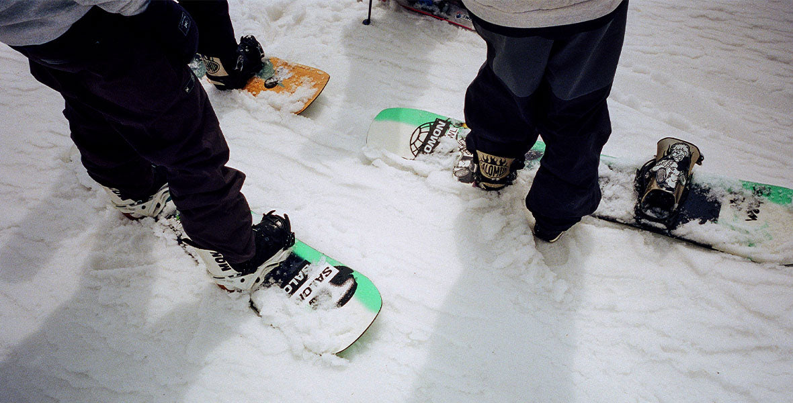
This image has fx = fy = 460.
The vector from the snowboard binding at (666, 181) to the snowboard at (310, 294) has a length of 1.2 metres.
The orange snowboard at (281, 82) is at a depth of 2.0 metres.
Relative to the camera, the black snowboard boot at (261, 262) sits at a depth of 1.4 metres.
